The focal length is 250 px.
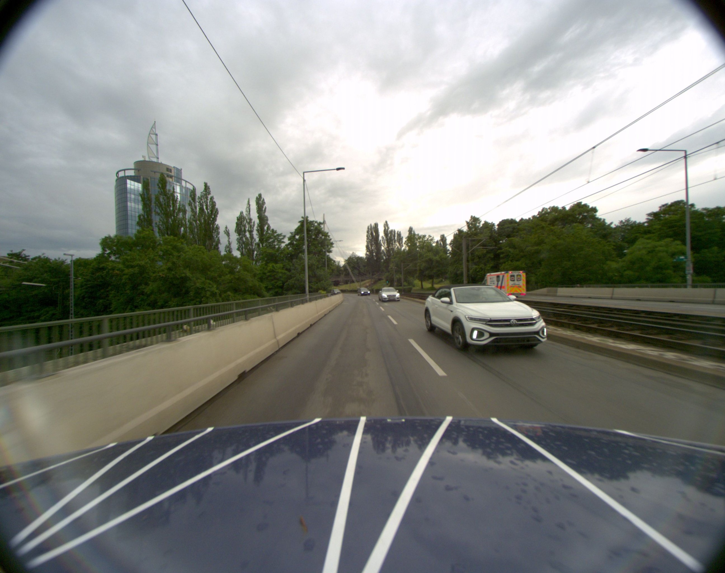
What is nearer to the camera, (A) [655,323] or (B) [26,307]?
(A) [655,323]

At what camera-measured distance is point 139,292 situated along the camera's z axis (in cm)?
2801

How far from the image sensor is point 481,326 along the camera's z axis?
252 inches

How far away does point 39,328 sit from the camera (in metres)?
30.8

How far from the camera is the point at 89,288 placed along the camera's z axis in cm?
3118

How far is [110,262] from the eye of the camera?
101 feet

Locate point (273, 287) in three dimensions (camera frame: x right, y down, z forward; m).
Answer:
(-18.84, -0.34, 52.86)

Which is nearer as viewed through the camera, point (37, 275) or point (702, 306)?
point (702, 306)

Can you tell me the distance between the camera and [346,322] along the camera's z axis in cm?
1202

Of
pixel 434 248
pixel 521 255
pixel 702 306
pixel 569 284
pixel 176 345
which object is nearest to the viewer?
pixel 176 345

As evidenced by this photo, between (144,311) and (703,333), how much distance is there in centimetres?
3542

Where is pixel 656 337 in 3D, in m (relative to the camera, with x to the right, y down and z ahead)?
(8.23, 1.34, 7.15)

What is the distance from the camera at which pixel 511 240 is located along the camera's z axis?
45376 millimetres

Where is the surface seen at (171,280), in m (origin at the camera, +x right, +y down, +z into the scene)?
(-19.17, -0.87, 25.41)

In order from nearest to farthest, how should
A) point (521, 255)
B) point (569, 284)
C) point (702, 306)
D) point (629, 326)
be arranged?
1. point (629, 326)
2. point (702, 306)
3. point (569, 284)
4. point (521, 255)

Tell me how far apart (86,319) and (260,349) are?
129ft

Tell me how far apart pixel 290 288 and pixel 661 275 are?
48.2m

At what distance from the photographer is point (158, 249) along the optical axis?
3375 cm

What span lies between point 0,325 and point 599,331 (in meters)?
56.4

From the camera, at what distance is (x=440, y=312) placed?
7175 millimetres

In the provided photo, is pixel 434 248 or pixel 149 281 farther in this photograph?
pixel 434 248

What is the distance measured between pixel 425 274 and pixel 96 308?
60.2 m

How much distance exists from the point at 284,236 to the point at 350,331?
4495cm
